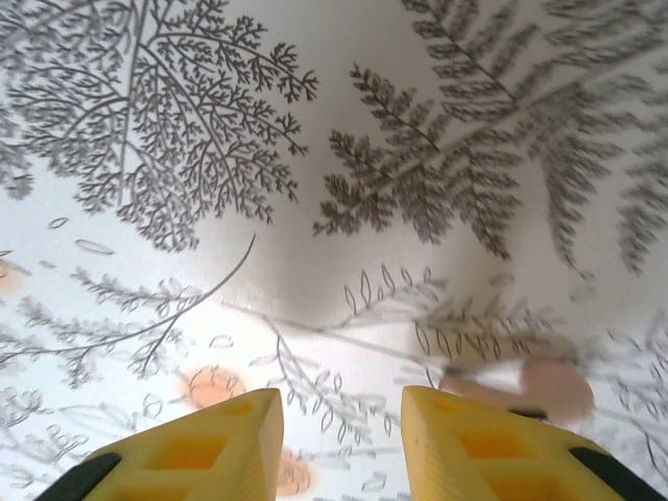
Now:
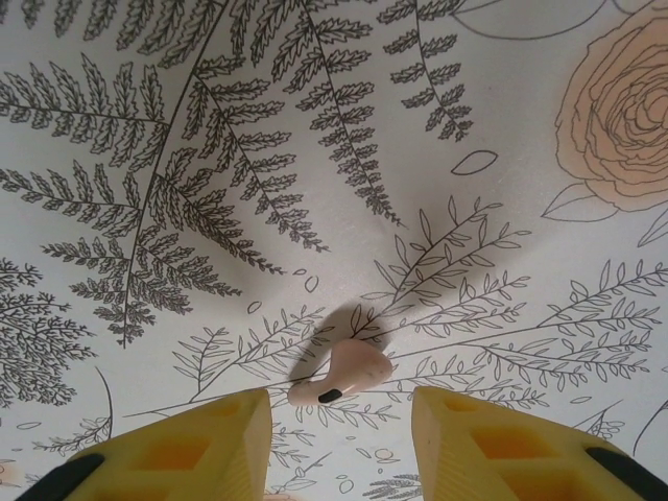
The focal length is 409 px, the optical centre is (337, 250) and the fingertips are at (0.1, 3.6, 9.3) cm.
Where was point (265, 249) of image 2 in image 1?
[584, 235]
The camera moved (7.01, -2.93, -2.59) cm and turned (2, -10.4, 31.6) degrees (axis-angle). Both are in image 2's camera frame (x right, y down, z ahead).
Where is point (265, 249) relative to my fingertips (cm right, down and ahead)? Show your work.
Same point in image 1: (584, 235)
Lens distortion: small
Without the rotation = (584, 235) rotated by (-2, 10.4, -31.6) degrees = (644, 83)
Disparity in x = 644 - 265 = 379 px
Pixels from centre = 644 - 337 = 307 px
Depth = (focal length · move right - pixels from centre · move ahead) / disparity = (409 · 7.01 - 307 · (-2.59)) / 379 = (2867.09 - (-795.13)) / 379 = 3662.22 / 379 = 9.7 cm
Right of the camera = (x - centre x) · depth / focal length = (265 - 337) · 9.7 / 409 = -1.7 cm
Down from the camera = (y - centre y) · depth / focal length = (249 - 250) · 9.7 / 409 = 0.0 cm
Offset = (right, down, depth) - fingertips = (-1.7, 0.0, 9.7) - (0.1, 3.6, 9.3) = (-1.8, -3.6, 0.4) cm
Between the fingers? no
